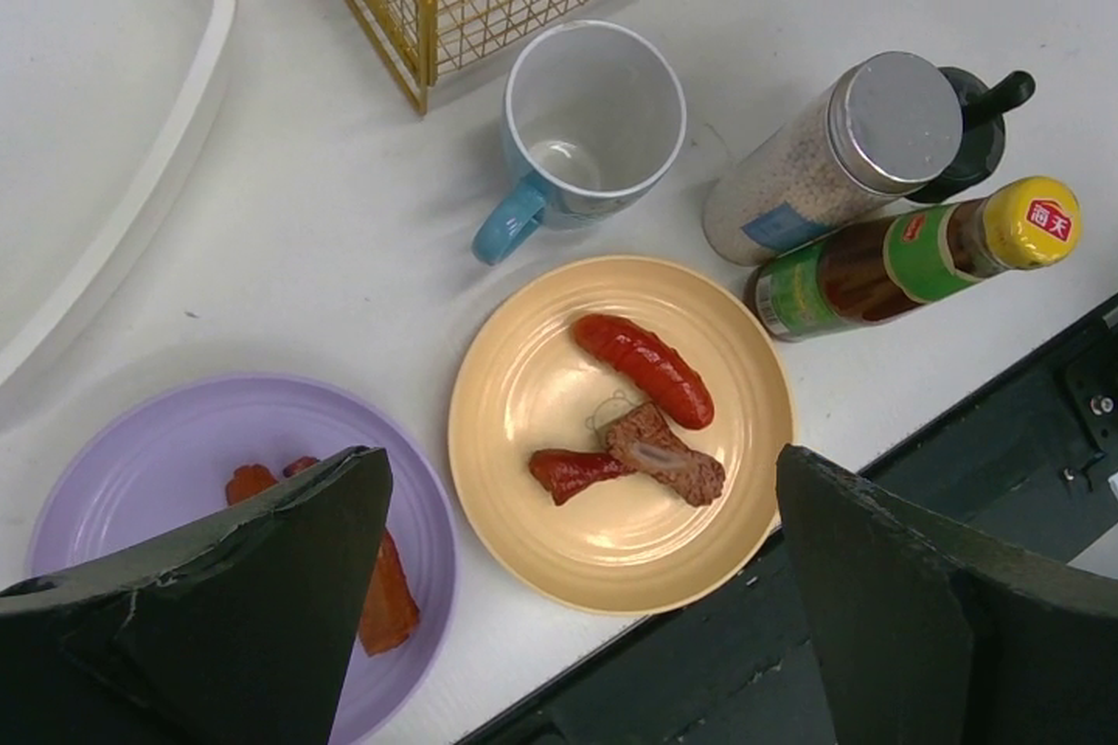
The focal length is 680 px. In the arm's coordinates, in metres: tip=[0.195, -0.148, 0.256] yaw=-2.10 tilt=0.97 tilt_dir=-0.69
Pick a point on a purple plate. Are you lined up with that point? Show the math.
Purple plate: at (140, 485)
Spot straight below the gripper: (491, 443)
Offset right in the image: about -0.175 m
Offset up in the image: about -0.022 m
Image right, in the arm's axes = (cos(yaw), sin(yaw)) = (cos(-2.10), sin(-2.10)) = (-0.505, -0.863)
Image up, in the arm's axes = (-sin(yaw), cos(yaw)) = (0.863, -0.505)
Move = offset right * image right + offset up * image up = -0.175 * (-0.505, -0.863) + (-0.022) * (0.863, -0.505) = (0.069, 0.162) m
Target = tip + move = (0.195, -0.148) + (0.069, 0.162) = (0.264, 0.014) m
Length of the move = sqrt(0.069^2 + 0.162^2) = 0.176 m
Lined up (within 0.02 m)? 0.176 >= 0.02, so no
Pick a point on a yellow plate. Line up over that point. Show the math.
Yellow plate: at (624, 551)
Spot straight below the gripper: (491, 443)
Offset right in the image: about 0.077 m
Offset up in the image: about -0.063 m
Image right, in the arm's axes = (cos(yaw), sin(yaw)) = (cos(-2.10), sin(-2.10)) = (-0.505, -0.863)
Image up, in the arm's axes = (-sin(yaw), cos(yaw)) = (0.863, -0.505)
Move = offset right * image right + offset up * image up = 0.077 * (-0.505, -0.863) + (-0.063) * (0.863, -0.505) = (-0.093, -0.035) m
Target = tip + move = (0.195, -0.148) + (-0.093, -0.035) = (0.102, -0.183) m
Length of the move = sqrt((-0.093)^2 + (-0.035)^2) = 0.099 m
Already lined up (within 0.02 m)? 0.099 >= 0.02, so no
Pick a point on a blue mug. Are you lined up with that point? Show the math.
Blue mug: at (593, 123)
Spot straight below the gripper: (491, 443)
Offset right in the image: about 0.050 m
Offset up in the image: about 0.173 m
Image right, in the arm's axes = (cos(yaw), sin(yaw)) = (cos(-2.10), sin(-2.10)) = (-0.505, -0.863)
Image up, in the arm's axes = (-sin(yaw), cos(yaw)) = (0.863, -0.505)
Move = offset right * image right + offset up * image up = 0.050 * (-0.505, -0.863) + 0.173 * (0.863, -0.505) = (0.124, -0.131) m
Target = tip + move = (0.195, -0.148) + (0.124, -0.131) = (0.319, -0.279) m
Length of the move = sqrt(0.124^2 + (-0.131)^2) = 0.180 m
Lined up (within 0.02 m)? 0.180 >= 0.02, so no
